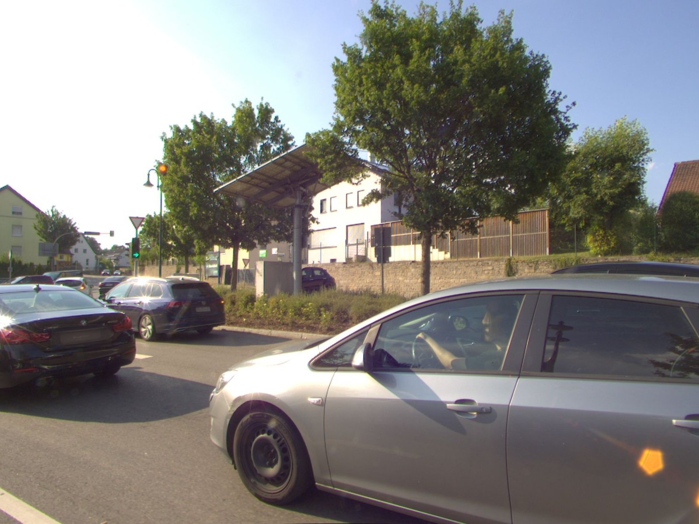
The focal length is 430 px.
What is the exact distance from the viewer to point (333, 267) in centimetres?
3370

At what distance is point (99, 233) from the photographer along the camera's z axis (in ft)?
166

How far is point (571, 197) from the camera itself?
21.0m

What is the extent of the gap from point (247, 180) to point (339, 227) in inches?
1060

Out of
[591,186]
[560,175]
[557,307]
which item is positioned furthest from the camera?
[591,186]

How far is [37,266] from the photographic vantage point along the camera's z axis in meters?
49.5

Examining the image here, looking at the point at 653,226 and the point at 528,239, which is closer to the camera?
the point at 653,226

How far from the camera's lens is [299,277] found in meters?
14.5

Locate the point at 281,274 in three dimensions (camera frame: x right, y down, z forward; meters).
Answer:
(-2.45, 0.41, 15.29)

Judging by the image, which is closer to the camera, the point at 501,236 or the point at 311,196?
the point at 311,196

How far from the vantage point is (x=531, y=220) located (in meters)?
24.7

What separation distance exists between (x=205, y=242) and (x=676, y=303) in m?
16.9

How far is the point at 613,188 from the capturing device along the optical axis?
1896 centimetres

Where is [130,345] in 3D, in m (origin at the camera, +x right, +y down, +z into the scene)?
(-2.94, 1.08, 5.66)

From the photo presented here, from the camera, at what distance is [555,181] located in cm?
939

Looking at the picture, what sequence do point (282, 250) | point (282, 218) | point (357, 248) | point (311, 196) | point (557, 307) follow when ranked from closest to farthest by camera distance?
point (557, 307) → point (311, 196) → point (282, 218) → point (357, 248) → point (282, 250)

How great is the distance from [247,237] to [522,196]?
11440 mm

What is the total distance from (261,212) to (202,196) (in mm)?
2674

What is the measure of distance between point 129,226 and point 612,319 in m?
25.6

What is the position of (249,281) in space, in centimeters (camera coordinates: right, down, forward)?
(-1049, 195, 4447)

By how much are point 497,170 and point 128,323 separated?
24.5 feet

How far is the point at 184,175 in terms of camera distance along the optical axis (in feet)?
51.3

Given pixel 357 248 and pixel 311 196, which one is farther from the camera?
pixel 357 248
